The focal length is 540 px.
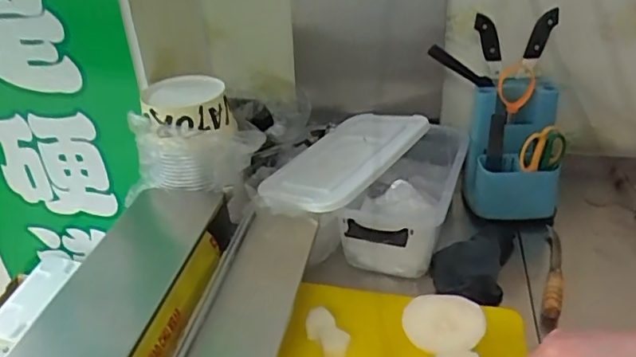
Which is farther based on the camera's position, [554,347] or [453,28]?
[453,28]

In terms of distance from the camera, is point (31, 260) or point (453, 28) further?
point (31, 260)

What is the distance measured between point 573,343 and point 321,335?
1.115ft

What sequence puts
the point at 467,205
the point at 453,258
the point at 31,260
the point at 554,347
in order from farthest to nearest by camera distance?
1. the point at 31,260
2. the point at 467,205
3. the point at 453,258
4. the point at 554,347

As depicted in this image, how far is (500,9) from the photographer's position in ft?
2.48

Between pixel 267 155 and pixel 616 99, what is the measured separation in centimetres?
56.4

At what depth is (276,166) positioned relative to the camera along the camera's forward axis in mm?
860

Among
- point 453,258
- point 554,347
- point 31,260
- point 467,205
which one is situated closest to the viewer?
point 554,347

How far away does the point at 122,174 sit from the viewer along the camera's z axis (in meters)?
0.86

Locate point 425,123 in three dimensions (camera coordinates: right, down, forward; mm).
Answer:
(171, -87, 861)

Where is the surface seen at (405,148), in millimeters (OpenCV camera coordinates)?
(131, -45, 814)

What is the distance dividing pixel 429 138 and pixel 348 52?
0.619 ft

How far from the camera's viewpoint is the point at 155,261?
0.78 meters

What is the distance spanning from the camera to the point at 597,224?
844 millimetres

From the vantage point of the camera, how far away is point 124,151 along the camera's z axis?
82.2cm

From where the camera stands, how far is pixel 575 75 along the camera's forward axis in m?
0.83

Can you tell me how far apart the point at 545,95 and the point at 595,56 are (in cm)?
11.8

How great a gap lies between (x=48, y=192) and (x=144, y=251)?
0.25 meters

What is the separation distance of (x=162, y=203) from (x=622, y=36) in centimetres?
72.1

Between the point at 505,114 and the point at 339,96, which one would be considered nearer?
the point at 505,114

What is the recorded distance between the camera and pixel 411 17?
35.10 inches

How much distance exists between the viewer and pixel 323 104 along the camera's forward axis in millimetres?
940

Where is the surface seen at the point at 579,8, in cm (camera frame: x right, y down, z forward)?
(36.9, -24.0, 76.5)
